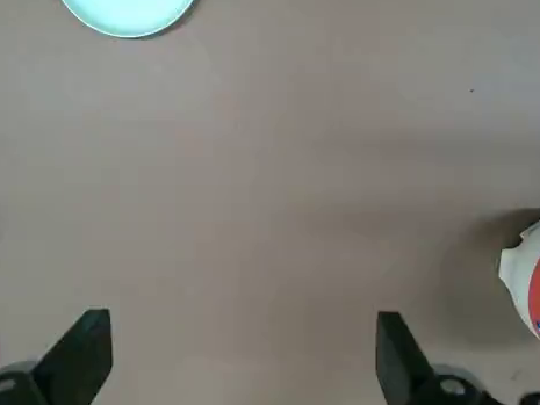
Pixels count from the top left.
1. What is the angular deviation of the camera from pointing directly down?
12 deg
